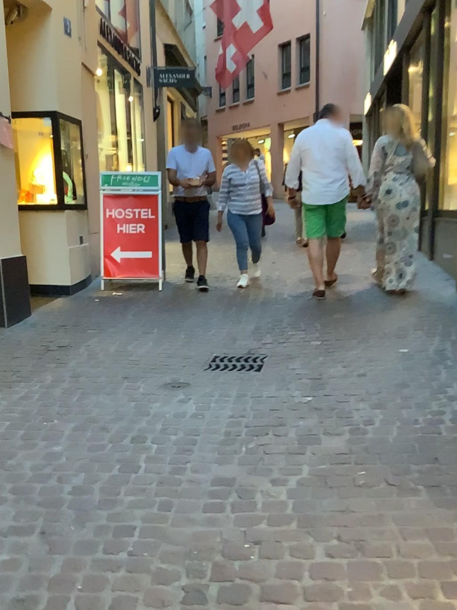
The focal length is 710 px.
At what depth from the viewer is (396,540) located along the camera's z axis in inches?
92.5

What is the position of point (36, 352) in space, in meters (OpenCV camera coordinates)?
(-1.33, 0.33, 4.92)

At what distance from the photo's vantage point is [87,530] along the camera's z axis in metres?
2.50

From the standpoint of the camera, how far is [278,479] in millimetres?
2879

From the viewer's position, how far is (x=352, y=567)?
221cm

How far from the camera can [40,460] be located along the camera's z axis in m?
3.10

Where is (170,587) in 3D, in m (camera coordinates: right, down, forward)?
(-0.18, 0.87, 2.15)

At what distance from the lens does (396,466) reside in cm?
294

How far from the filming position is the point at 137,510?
105 inches

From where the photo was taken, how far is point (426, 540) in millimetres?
2337

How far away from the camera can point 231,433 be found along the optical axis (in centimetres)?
341

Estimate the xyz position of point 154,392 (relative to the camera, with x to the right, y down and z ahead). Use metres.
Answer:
(-0.42, 0.50, 4.06)
